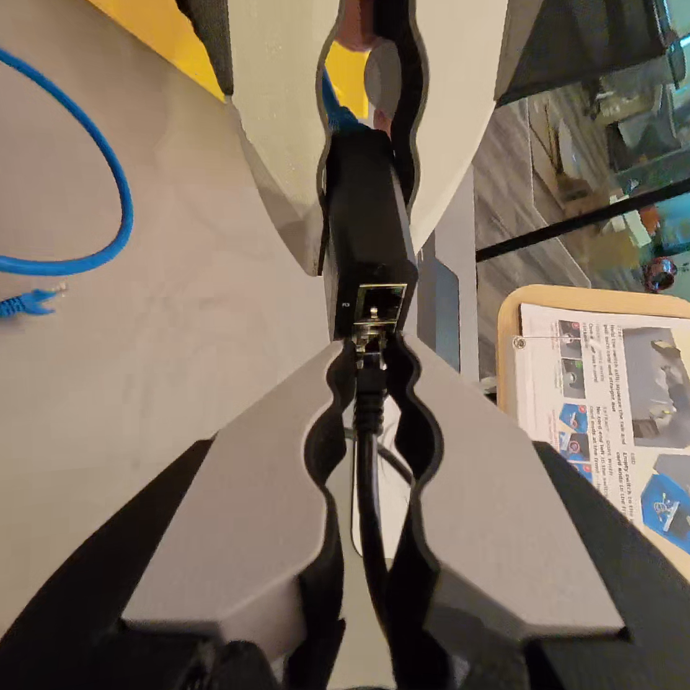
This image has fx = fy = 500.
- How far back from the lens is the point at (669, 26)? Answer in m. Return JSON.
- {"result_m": 5.111}
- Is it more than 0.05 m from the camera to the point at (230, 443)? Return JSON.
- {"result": true}
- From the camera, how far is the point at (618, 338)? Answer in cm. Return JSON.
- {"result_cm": 50.2}
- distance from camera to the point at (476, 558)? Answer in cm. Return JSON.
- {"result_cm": 6.8}
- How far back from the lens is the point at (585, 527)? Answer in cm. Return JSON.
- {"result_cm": 7.3}
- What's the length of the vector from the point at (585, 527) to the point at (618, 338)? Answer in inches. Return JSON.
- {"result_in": 19.5}
